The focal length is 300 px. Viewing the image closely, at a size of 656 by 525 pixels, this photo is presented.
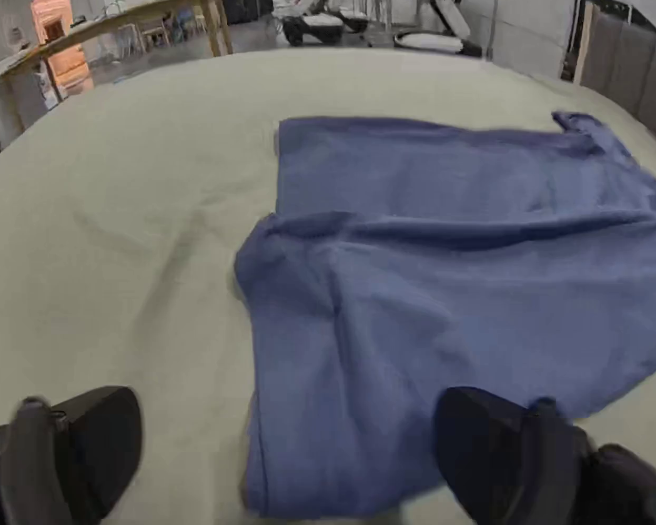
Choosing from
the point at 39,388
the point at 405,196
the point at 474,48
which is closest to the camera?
the point at 39,388

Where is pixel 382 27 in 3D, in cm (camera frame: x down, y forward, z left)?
(-329.9, 335.6, -89.7)

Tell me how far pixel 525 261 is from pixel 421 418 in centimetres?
11.6

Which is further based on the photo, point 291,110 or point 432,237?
point 291,110

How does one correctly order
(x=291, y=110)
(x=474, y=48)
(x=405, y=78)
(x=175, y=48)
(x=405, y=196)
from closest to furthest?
1. (x=405, y=196)
2. (x=291, y=110)
3. (x=405, y=78)
4. (x=474, y=48)
5. (x=175, y=48)

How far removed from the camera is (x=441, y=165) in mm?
271

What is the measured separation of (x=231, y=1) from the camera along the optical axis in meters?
5.202

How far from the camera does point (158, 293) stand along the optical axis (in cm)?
17.3

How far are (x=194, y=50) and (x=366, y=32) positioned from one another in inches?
107.82

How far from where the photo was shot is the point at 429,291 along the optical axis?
0.182m

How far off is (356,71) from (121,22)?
151.5 centimetres

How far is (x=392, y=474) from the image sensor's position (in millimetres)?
111

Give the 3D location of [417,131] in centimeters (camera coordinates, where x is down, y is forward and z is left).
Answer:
(-14.4, 30.7, -10.4)

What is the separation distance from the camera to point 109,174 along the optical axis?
283 mm

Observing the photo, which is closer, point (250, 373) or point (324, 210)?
point (250, 373)

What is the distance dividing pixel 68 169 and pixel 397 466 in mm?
502

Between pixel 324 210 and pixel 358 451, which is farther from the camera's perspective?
pixel 324 210

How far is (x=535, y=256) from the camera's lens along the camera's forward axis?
0.558 ft

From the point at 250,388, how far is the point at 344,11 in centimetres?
504.9

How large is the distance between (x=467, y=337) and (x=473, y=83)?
62.0 centimetres

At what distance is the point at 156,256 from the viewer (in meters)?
0.194

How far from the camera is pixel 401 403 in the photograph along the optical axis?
133mm

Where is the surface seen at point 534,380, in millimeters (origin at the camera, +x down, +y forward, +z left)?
(67, 139, -120)
